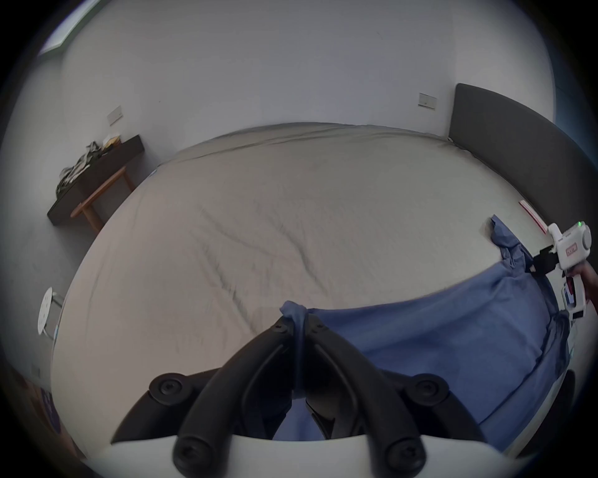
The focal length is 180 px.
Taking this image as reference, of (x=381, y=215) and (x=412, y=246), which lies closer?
(x=412, y=246)

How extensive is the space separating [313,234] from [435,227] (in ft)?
0.829

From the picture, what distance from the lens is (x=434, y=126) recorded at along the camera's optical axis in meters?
0.880

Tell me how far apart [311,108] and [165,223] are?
96.4 cm

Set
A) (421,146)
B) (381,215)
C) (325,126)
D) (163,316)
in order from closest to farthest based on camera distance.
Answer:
1. (163,316)
2. (381,215)
3. (421,146)
4. (325,126)

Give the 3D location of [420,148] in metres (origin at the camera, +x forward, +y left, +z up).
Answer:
(0.637, -0.573, 0.431)

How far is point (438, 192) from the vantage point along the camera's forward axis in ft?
1.231

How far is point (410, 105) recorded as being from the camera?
0.795 m

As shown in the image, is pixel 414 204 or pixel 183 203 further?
pixel 183 203

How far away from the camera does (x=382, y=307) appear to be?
0.194 metres

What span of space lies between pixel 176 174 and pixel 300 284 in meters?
0.690

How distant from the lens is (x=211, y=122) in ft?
2.733

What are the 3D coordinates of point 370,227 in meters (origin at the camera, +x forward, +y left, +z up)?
(0.299, -0.126, 0.022)

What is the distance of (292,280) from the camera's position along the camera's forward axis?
0.778ft

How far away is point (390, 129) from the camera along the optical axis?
849 millimetres

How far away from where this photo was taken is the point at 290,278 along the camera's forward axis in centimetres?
24.0

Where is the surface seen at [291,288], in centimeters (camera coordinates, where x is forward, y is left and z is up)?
(22.8, 1.1, -6.5)

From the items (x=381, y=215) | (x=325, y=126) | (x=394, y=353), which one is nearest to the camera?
(x=394, y=353)

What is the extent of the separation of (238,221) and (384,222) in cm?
27.9

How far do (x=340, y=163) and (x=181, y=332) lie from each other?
546 millimetres

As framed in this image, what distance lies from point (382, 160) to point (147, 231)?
0.722m

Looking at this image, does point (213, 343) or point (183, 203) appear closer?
point (213, 343)

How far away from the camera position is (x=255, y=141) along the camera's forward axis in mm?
713
